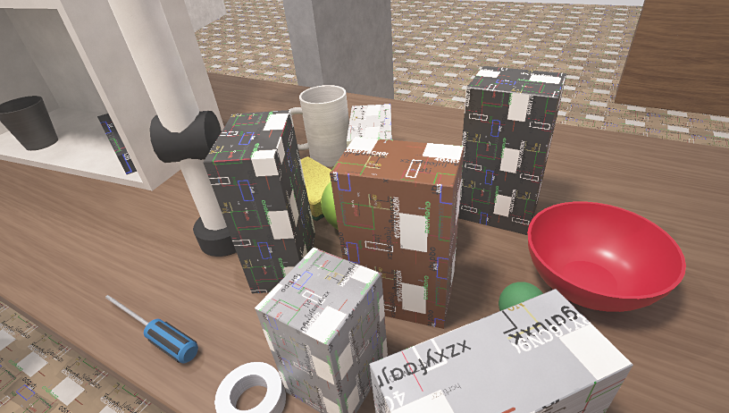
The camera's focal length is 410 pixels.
Of the bowl at (604, 256) and the box at (262, 195), which sits deeper in the scene? Reply in plain English.
Answer: Of the bowl at (604, 256) and the box at (262, 195), the more remote from the camera is the bowl.
How far is the mug at (324, 122) from where the picture was taken? Reply in plain English.
Answer: The camera is separated from the mug at (324, 122) by 62.0 centimetres.
Find which of the point at (414, 86) and the point at (327, 79) lies farther from the camera. Reply in plain English.
Answer: Comparing the point at (414, 86) with the point at (327, 79), the object at greater depth is the point at (414, 86).
